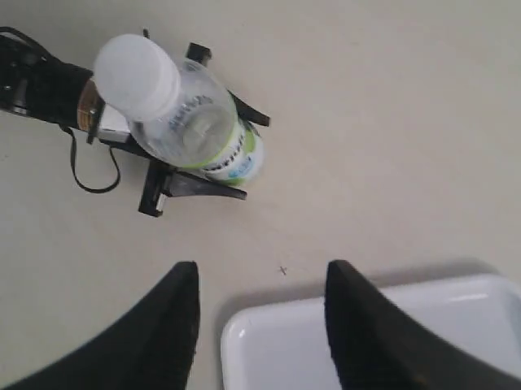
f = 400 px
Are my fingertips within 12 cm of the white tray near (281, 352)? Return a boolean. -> false
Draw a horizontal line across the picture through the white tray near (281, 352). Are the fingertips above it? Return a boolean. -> true
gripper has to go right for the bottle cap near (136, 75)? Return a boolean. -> false
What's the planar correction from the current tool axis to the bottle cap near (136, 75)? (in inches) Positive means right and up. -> [-2.5, 2.1]
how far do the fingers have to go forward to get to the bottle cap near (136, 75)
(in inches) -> 4.3
